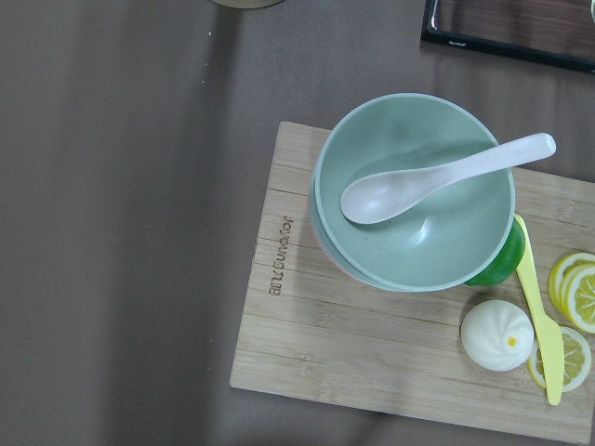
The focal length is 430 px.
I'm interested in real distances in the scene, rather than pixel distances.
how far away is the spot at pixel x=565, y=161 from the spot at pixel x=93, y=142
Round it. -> approximately 44 cm
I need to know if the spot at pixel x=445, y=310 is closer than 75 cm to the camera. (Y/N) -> Y
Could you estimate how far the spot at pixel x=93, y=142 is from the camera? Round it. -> approximately 39 cm
